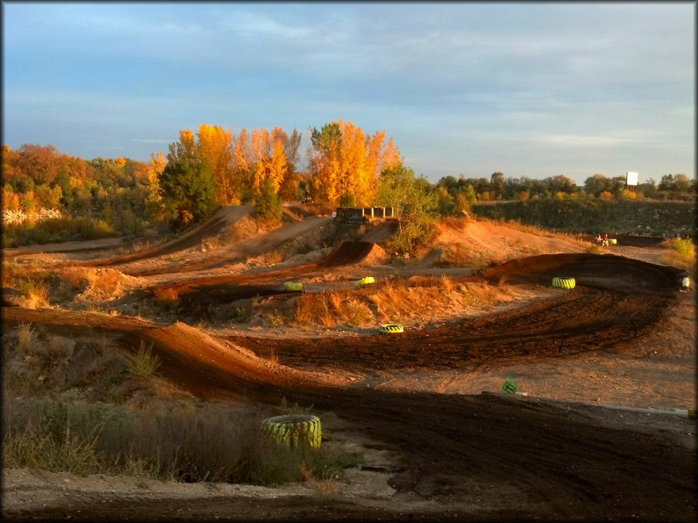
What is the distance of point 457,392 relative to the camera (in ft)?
46.9

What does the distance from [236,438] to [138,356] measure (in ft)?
17.2

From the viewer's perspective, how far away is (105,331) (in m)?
15.3

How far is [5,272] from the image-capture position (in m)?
29.7

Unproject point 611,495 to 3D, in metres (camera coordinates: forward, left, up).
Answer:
(7.79, -3.31, -2.95)

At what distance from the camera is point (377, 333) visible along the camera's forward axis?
2128 centimetres

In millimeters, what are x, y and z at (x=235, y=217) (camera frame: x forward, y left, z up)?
(49875, 9160, 3549)

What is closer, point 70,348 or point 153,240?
point 70,348

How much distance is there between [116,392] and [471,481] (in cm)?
728

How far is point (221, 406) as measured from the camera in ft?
39.4

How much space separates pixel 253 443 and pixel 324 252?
32.5 meters

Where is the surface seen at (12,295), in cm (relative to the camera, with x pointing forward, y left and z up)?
(2386, 1299, -130)

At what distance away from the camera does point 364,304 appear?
23656 millimetres

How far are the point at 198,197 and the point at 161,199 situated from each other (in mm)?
3608

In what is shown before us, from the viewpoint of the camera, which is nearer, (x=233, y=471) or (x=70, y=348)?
(x=233, y=471)

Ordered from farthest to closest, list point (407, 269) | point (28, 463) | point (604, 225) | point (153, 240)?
1. point (604, 225)
2. point (153, 240)
3. point (407, 269)
4. point (28, 463)

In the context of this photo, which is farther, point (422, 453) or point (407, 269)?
point (407, 269)

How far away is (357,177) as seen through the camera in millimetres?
60438

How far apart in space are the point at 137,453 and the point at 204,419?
5.51 ft

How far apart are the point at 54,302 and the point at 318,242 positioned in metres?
21.0

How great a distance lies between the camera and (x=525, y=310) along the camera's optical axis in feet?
78.9

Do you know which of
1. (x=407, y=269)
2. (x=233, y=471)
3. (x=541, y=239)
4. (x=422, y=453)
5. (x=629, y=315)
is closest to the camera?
(x=233, y=471)

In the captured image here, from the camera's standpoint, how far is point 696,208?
7119 centimetres
